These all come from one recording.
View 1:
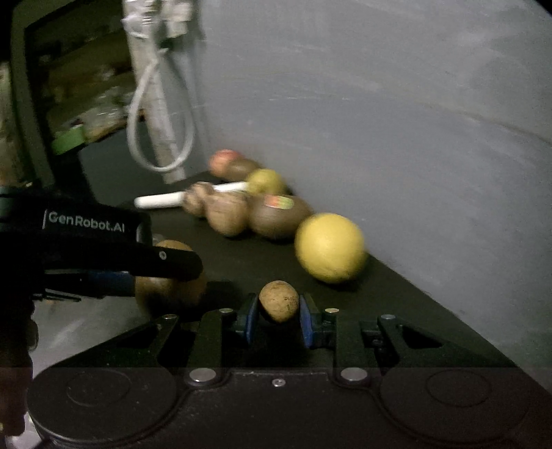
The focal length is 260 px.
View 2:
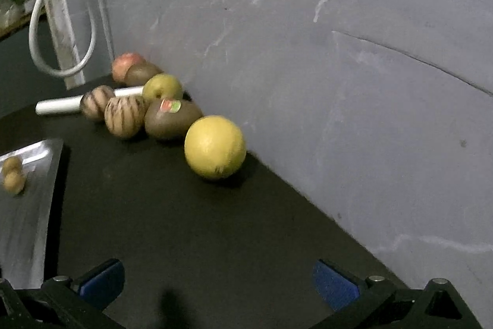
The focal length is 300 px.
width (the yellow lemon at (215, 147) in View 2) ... 0.054m.
